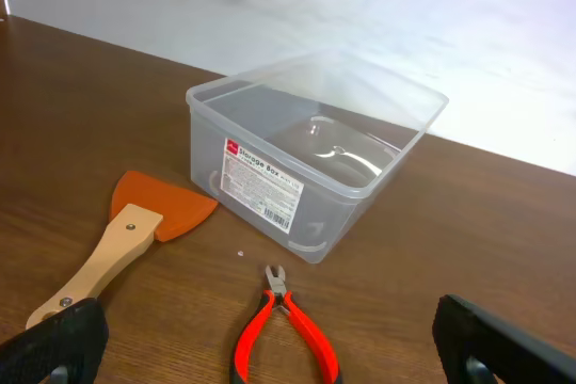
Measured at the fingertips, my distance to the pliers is 18.7 cm.
